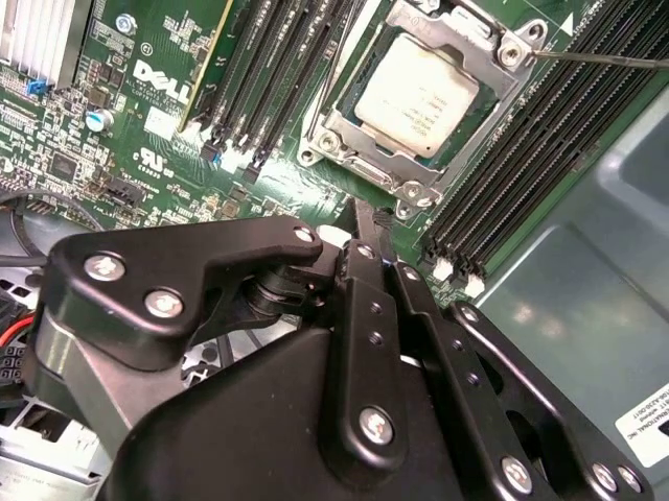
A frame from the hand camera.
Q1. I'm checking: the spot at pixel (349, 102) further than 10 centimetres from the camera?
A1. Yep

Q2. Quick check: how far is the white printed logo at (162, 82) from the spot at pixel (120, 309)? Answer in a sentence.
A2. It's about 15.2 centimetres.

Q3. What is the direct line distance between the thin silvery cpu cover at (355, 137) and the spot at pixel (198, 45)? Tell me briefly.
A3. ~7.8 centimetres

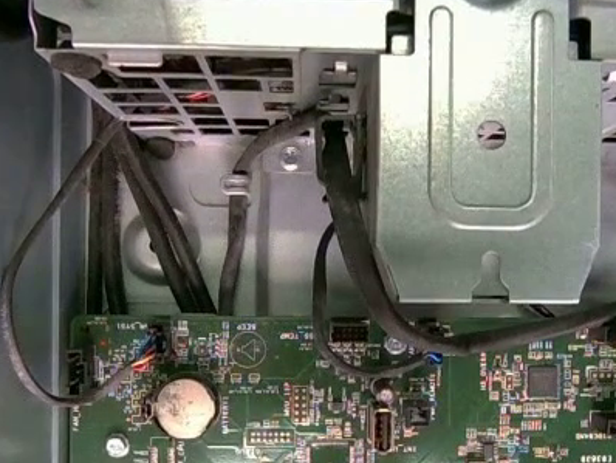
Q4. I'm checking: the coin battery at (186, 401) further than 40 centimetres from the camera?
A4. Nope

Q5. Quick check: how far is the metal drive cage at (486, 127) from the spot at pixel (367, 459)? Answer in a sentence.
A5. It's about 12.6 centimetres.

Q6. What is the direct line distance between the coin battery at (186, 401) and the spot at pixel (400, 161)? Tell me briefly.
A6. ~11.6 centimetres

